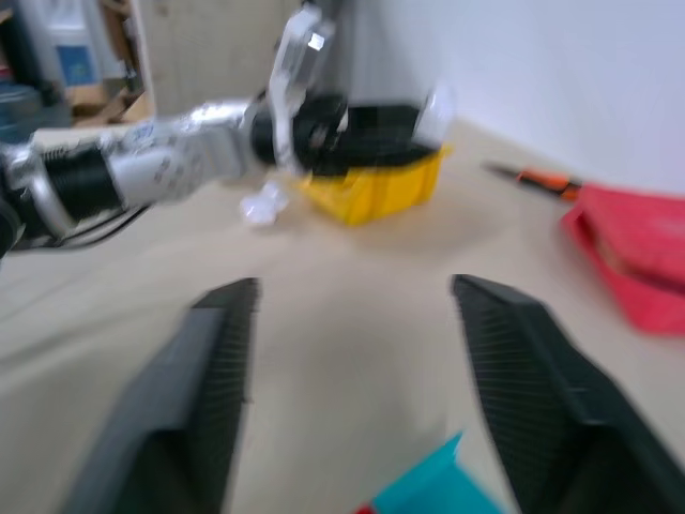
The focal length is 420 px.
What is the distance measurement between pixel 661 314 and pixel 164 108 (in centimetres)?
106.2

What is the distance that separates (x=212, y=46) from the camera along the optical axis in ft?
3.267

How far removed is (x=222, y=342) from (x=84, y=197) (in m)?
0.276

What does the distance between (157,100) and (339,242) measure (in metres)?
0.805

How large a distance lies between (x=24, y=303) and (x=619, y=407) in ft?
1.392

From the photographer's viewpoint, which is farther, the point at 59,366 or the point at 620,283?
the point at 620,283

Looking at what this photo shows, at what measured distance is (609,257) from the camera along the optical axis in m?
0.431

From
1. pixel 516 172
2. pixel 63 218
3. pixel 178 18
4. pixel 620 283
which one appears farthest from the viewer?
pixel 178 18

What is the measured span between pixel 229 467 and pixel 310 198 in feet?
1.483

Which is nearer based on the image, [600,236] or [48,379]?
[48,379]

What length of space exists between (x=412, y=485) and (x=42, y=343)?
28.8 cm

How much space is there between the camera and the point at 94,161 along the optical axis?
0.290 m

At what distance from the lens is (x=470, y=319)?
0.094 metres

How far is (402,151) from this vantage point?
29.7 cm

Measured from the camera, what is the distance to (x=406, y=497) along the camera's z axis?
0.225 meters

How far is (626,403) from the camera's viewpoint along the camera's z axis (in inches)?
2.40

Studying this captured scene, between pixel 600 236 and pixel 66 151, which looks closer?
pixel 66 151

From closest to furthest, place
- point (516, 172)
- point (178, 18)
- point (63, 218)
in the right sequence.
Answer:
point (63, 218), point (516, 172), point (178, 18)

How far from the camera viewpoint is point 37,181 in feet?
0.903

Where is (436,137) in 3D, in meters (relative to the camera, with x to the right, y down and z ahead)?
(0.072, -0.086, 0.303)

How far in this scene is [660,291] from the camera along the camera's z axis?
14.54 inches

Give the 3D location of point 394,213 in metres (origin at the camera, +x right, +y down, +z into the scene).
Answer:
(0.072, -0.053, 0.517)

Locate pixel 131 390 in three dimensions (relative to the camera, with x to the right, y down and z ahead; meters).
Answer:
(-0.030, 0.020, 0.062)
